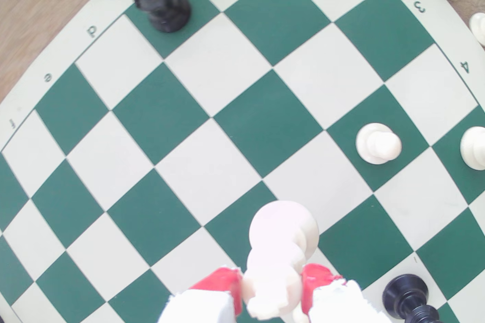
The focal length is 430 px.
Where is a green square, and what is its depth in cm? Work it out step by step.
Position in the image: (266, 121)
Endpoints: (243, 93), (292, 153)
Size in the image = √((292 − 243)² + (153 − 93)²) = 77 px
Real size ≈ 3.7 cm
Depth = focal length × real size ÷ size in the image = 430 × 3.7 ÷ 77 = 20.7 cm
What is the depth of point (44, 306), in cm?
22.1
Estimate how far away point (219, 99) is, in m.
0.195
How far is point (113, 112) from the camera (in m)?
0.199
